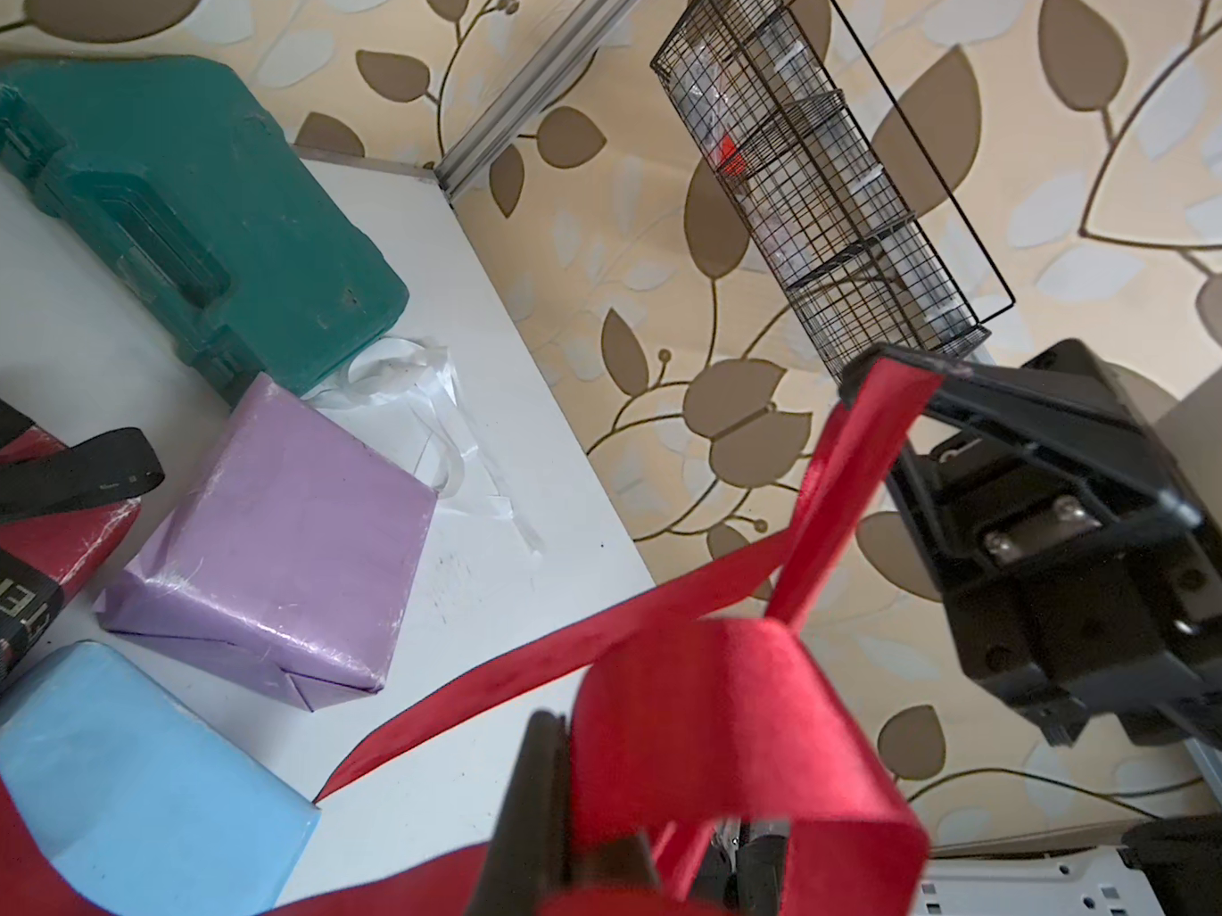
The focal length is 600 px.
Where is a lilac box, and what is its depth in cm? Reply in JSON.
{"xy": [265, 588], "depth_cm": 30.9}
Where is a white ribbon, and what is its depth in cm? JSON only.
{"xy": [402, 368], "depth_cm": 54.9}
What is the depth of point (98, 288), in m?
0.39
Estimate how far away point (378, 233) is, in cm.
63.7
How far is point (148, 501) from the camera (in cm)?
35.8
